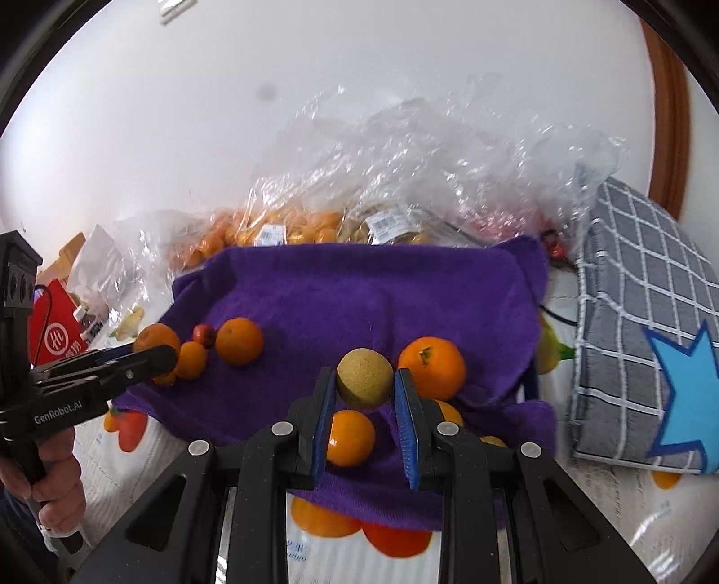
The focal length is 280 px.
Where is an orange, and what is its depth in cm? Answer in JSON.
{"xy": [432, 368], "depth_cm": 15.1}
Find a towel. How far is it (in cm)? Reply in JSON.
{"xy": [359, 292], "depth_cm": 26.1}
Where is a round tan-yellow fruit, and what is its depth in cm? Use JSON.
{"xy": [365, 378], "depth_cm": 11.0}
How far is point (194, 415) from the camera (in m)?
0.180
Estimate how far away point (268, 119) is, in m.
0.342
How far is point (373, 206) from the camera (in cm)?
30.6
